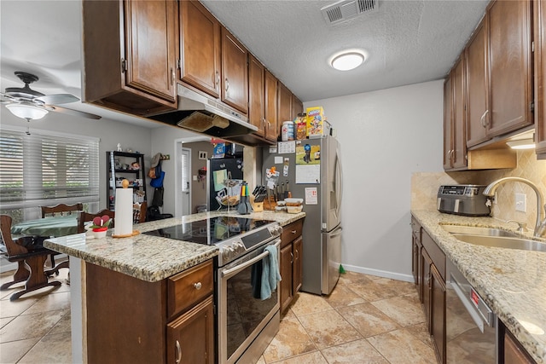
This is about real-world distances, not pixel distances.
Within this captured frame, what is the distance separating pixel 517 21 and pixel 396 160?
67.0 inches

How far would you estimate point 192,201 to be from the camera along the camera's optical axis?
533cm

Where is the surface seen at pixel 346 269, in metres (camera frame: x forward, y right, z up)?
(2.96, 0.98, -1.16)

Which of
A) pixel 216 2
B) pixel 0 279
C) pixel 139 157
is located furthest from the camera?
pixel 139 157

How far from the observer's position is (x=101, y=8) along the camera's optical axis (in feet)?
3.69

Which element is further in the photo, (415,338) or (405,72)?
(405,72)

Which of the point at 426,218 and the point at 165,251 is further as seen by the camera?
the point at 426,218

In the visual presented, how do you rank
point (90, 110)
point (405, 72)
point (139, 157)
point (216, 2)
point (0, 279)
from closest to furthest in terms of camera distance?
point (216, 2), point (405, 72), point (0, 279), point (90, 110), point (139, 157)

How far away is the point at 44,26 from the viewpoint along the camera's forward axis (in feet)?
5.49

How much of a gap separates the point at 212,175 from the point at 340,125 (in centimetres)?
181

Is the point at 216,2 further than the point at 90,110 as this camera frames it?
No

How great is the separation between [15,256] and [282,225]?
9.02ft

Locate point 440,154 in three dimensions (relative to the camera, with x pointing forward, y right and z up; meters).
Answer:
(2.56, 1.92, 0.31)

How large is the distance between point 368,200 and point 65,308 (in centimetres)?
344

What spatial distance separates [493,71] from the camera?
139 cm

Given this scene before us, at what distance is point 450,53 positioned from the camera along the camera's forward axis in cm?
200

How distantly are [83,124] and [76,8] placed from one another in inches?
116

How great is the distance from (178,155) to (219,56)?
10.7ft

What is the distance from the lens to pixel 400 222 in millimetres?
2707

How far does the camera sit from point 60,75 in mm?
2412

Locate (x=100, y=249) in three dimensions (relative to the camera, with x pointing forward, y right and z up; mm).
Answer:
(1043, -807, -315)

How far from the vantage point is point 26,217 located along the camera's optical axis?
318 cm

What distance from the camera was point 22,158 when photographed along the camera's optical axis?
3.17 metres
